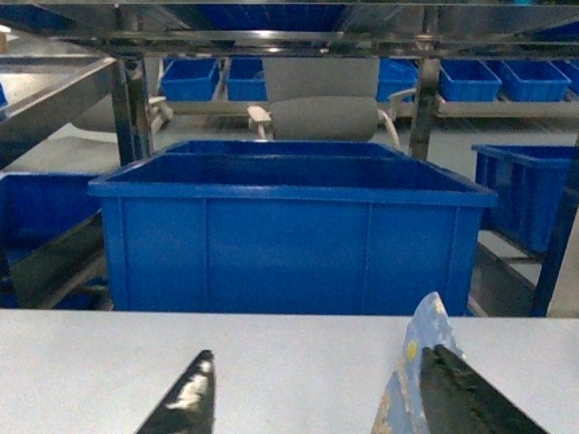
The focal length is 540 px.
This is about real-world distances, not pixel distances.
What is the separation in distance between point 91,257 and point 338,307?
49.1 cm

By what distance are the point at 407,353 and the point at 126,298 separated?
41.4 cm

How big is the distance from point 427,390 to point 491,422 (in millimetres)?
28

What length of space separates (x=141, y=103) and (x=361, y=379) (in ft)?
3.087

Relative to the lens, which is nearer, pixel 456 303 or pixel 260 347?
pixel 260 347

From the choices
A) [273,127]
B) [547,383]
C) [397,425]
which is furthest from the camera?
[273,127]

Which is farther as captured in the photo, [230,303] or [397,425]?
[230,303]

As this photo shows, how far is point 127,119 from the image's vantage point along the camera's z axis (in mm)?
1245

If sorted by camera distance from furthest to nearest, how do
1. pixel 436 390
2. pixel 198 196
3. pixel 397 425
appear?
1. pixel 198 196
2. pixel 397 425
3. pixel 436 390

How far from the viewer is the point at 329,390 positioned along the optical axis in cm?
47.7

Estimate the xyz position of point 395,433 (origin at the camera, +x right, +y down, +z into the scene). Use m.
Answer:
(0.067, 0.138, 0.335)

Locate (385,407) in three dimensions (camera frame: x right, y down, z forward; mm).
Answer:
(66, 132, 363)

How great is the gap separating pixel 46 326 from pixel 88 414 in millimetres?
146

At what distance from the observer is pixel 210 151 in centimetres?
126.9

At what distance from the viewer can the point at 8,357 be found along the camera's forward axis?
506 millimetres

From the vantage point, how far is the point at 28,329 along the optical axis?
0.545m

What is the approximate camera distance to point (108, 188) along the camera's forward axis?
1.984ft

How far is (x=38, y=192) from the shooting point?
4.677 ft

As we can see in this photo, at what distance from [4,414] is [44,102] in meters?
0.547

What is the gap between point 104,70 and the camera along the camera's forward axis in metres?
1.103

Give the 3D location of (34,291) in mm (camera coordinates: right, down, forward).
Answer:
(-352, 103, 724)

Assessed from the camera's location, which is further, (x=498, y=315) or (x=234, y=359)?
(x=498, y=315)

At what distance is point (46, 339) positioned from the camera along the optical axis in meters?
0.530
